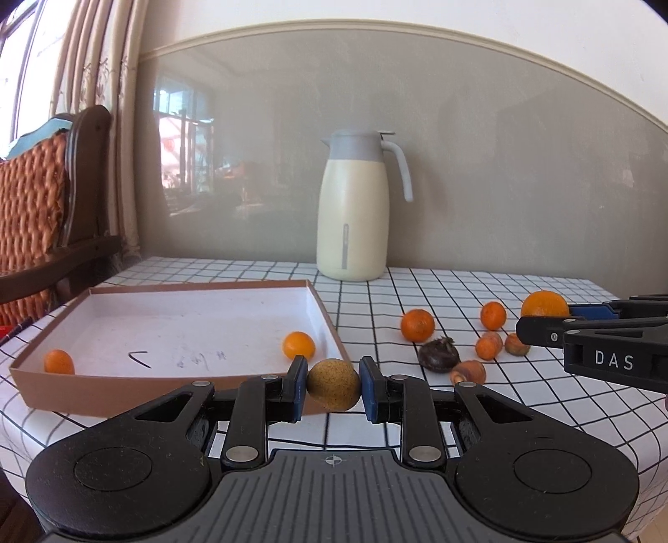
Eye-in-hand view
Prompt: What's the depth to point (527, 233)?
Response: Around 64.5 cm.

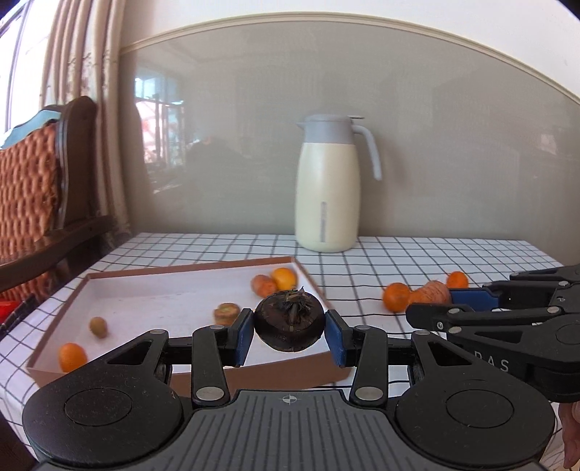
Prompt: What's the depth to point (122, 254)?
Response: Around 53.2 cm.

